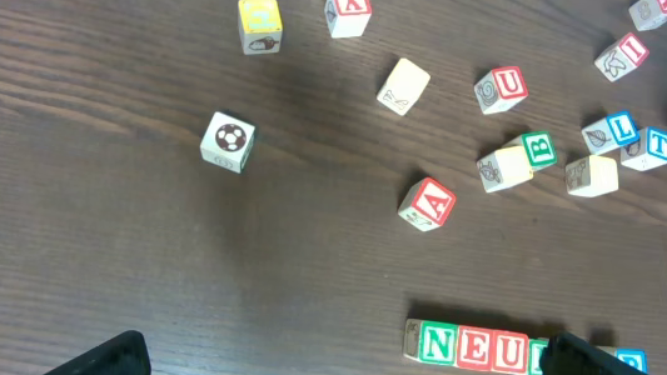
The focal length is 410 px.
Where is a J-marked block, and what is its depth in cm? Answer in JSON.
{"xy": [227, 144], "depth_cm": 28.8}
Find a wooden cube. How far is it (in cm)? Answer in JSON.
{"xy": [259, 15], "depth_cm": 31.5}
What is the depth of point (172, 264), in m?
0.293
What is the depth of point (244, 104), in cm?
33.0
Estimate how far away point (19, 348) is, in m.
0.260
